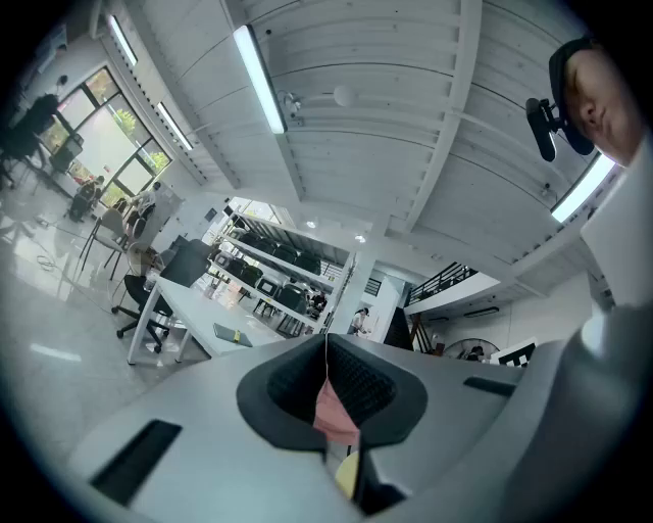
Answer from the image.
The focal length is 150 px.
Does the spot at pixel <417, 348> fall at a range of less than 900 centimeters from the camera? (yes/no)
Yes
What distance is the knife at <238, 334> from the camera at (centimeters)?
83.1 centimeters
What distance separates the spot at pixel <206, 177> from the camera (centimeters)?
420.4 centimeters
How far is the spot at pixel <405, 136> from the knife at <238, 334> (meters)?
2.421 meters
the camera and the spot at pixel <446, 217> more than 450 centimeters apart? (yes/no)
No
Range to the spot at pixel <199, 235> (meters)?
5.010 meters
